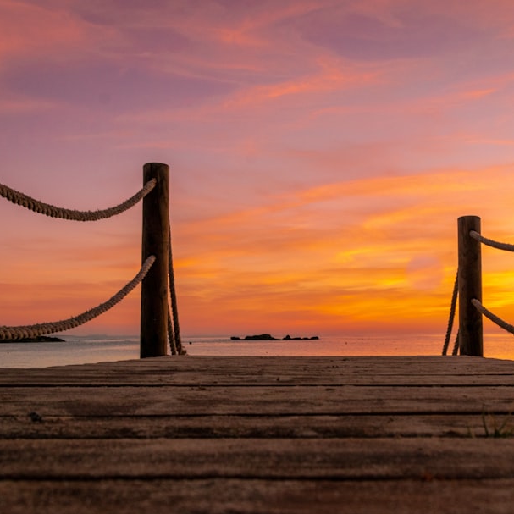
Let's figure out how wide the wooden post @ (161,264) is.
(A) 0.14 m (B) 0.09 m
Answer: A
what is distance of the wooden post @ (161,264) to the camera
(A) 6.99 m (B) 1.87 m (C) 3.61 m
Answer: C
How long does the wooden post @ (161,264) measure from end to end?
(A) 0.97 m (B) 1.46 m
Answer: A
